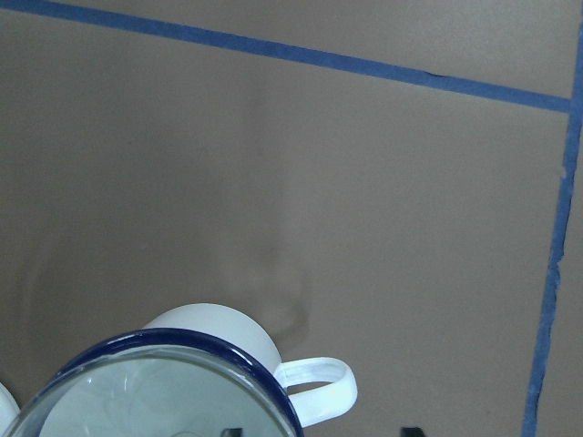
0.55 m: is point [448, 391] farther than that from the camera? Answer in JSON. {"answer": false}
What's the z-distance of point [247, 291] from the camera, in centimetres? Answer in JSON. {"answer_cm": 26}
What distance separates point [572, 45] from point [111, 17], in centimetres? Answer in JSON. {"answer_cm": 29}
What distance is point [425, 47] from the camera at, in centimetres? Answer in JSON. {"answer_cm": 27}
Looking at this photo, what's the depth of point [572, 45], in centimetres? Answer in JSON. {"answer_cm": 27}
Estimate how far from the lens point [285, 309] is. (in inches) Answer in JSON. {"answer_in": 10}
